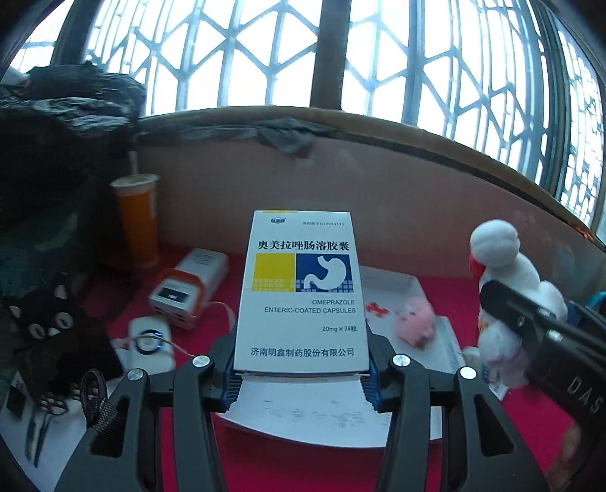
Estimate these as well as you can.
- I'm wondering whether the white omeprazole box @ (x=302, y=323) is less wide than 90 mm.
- yes
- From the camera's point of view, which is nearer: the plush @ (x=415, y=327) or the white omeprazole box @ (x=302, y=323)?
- the white omeprazole box
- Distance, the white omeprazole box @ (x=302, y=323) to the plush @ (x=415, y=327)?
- 26.3 cm
